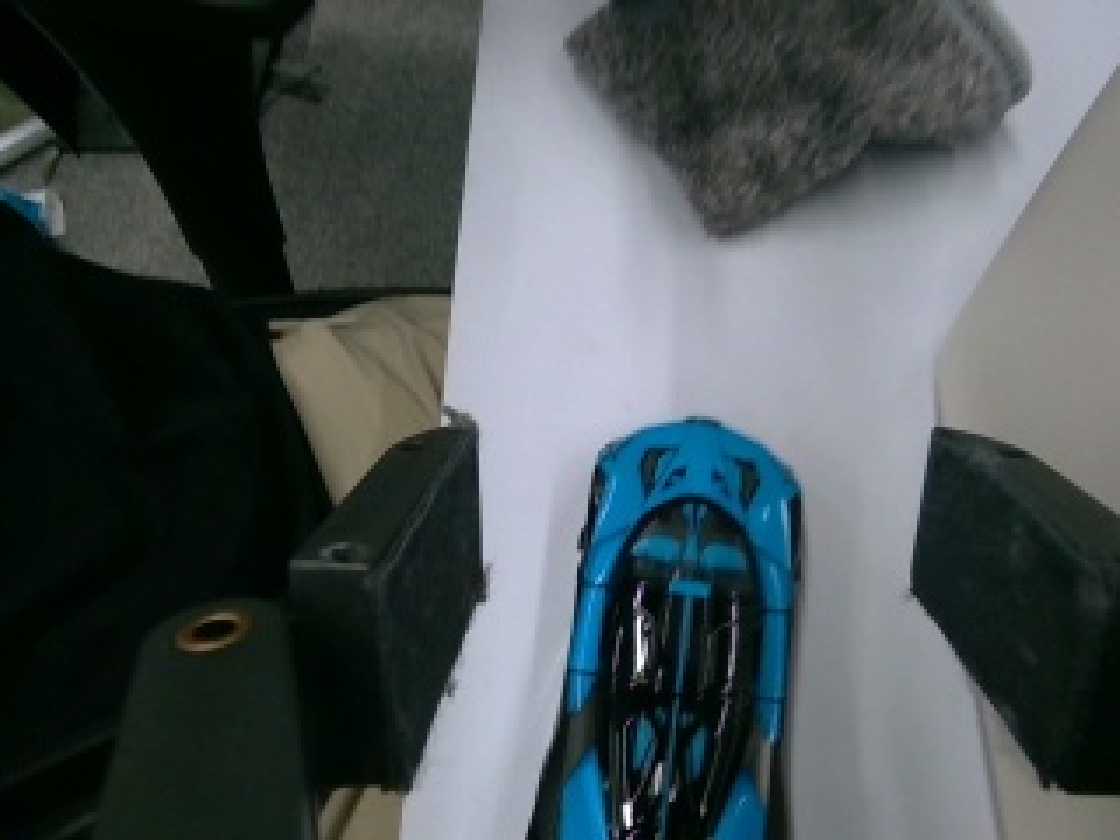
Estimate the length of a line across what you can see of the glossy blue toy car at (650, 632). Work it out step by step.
Physical size ≈ 6.2 cm
Edge pixels: (574, 626), (790, 643)
Size in pixels = √((790 − 574)² + (643 − 626)²) = 217 px
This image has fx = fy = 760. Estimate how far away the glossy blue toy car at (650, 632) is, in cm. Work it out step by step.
Distance = focal length × physical size / size in pixels = 760 × 6.2 / 217 = 21.7 cm
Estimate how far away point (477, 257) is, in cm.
30.3
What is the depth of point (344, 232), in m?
1.143
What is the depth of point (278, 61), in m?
1.297
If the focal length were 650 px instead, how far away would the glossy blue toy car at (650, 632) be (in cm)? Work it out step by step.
Distance = focal length × physical size / size in pixels = 650 × 6.2 / 217 = 18.6 cm
